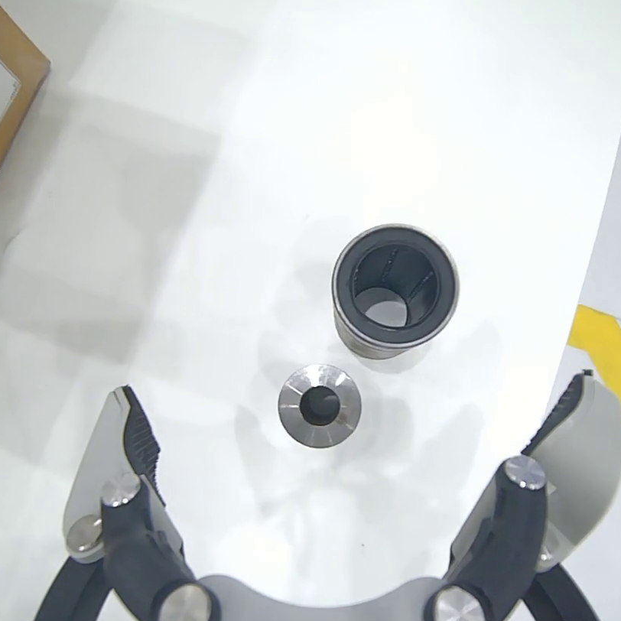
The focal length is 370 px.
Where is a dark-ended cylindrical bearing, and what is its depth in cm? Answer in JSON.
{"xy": [397, 268], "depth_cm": 17.8}
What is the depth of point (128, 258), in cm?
22.4
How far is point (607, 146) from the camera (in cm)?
22.0
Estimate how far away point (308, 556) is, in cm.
21.3
